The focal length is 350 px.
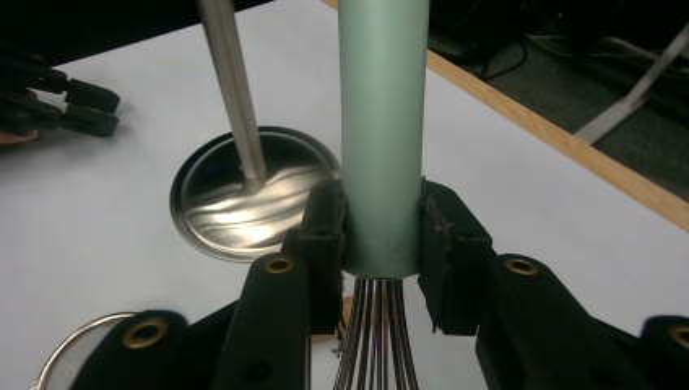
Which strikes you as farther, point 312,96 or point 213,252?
point 312,96

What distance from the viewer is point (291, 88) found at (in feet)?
1.300

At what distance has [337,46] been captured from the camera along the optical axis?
1.488ft

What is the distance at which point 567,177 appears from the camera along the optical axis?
1.092 feet

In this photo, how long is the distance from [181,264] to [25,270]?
0.110 meters

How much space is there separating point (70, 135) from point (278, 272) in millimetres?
374

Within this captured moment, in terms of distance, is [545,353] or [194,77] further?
[194,77]

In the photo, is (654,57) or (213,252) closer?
(213,252)

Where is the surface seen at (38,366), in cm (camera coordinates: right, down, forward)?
(-19.0, 10.7, 21.8)

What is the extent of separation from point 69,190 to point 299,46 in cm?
29.9

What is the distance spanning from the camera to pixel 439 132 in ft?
1.191

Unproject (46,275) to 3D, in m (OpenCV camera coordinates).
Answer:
(-0.215, 0.059, 0.254)

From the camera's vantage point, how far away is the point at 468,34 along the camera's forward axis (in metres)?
1.496

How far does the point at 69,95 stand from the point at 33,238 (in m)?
0.130

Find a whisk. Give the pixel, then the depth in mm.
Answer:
(382, 137), 90 mm

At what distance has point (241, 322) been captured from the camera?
0.184ft

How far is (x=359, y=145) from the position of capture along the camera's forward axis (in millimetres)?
92

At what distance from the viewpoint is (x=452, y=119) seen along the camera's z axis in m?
0.375
